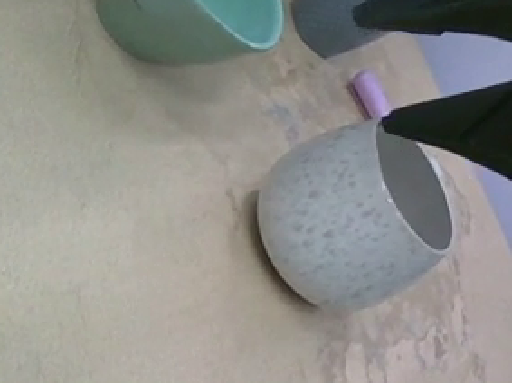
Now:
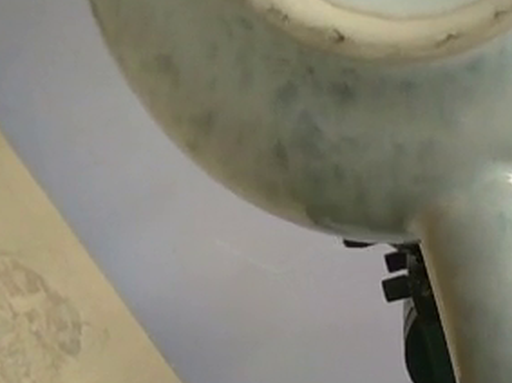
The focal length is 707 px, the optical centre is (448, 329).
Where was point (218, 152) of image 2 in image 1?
moved
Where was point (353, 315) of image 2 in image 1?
out of view
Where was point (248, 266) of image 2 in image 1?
out of view
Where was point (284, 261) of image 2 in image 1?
out of view
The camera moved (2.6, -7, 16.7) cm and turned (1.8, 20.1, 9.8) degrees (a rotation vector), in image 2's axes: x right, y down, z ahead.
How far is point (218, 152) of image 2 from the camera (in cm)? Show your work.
Same point in image 1: it moved, so can't triangulate
Estimated depth ≈ 9.8 cm
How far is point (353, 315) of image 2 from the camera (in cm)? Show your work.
Same point in image 1: out of view, so can't triangulate
Estimated depth ≈ 63.4 cm
